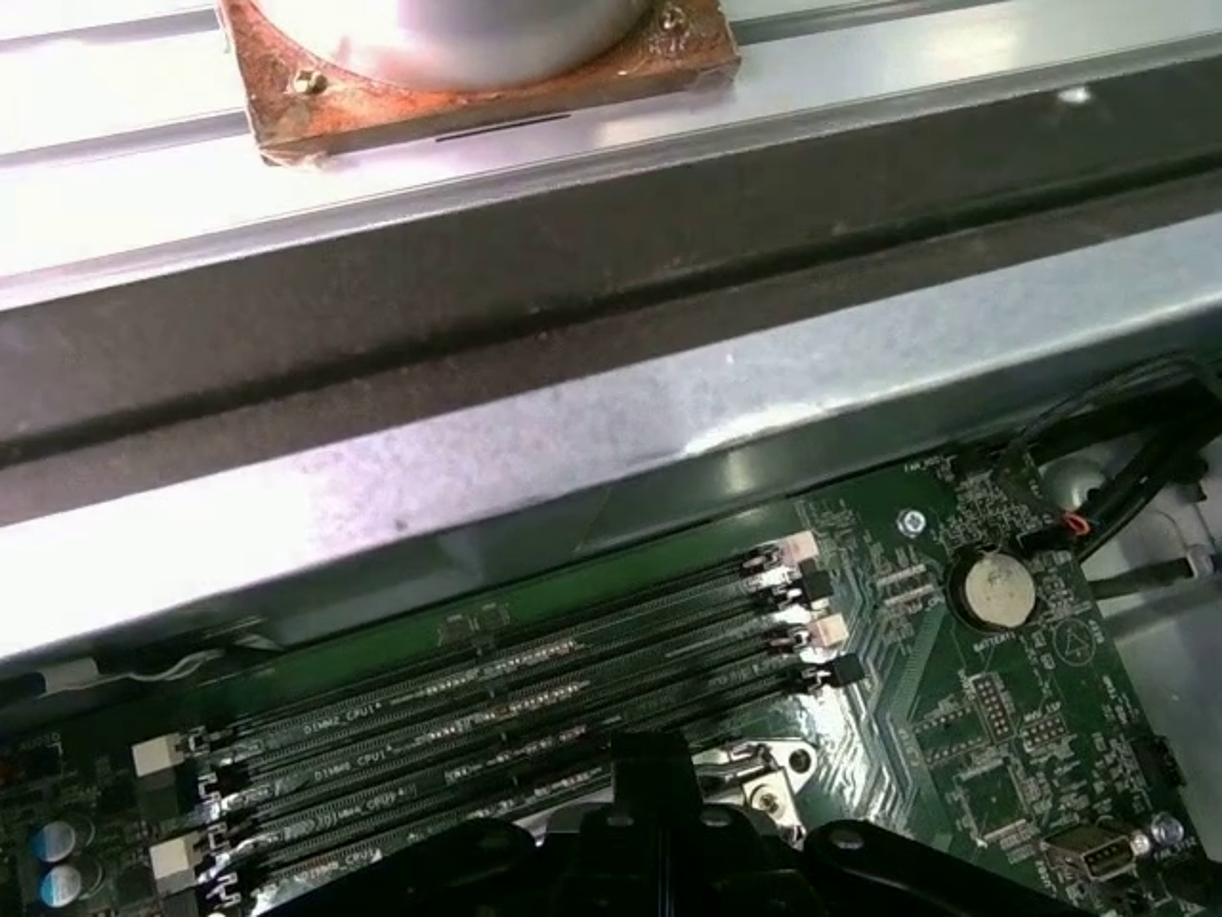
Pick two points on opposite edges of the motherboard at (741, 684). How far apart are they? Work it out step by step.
True span ≈ 24.6 cm
Edges: (158, 686), (1130, 684)
Apparent span = √((1130 - 158)² + (686 - 684)²) = 972 px
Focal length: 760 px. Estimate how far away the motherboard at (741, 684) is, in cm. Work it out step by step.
Distance = focal length × true span / apparent span = 760 × 24.6 / 972 = 19.2 cm
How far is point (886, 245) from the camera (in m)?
0.050
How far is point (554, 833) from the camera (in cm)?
10.7
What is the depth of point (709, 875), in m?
0.097
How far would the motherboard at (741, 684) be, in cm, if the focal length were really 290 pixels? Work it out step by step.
Distance = focal length × true span / apparent span = 290 × 24.6 / 972 = 7.3 cm
